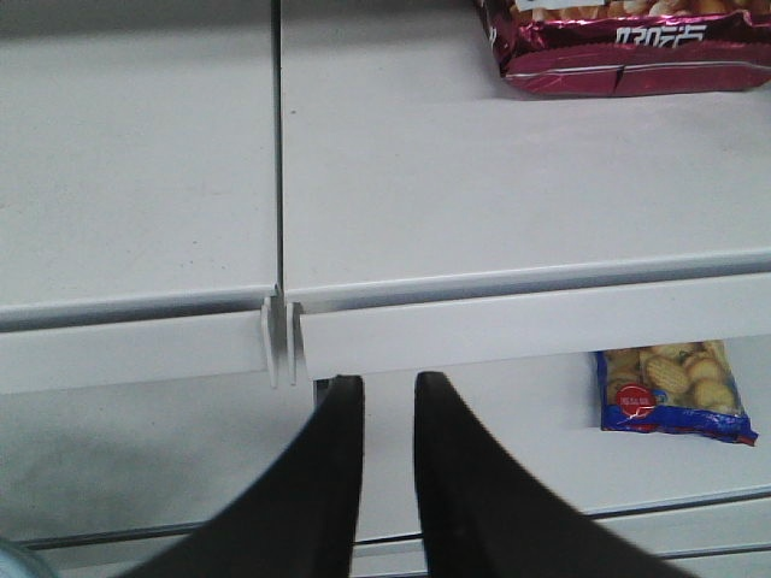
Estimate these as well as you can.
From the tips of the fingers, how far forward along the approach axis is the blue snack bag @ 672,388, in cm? 31.2cm ahead.
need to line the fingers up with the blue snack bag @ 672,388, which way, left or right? Right, as far as I can tell.
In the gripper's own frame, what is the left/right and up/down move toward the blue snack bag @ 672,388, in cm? Move the gripper 23.4cm right and 18.8cm down.
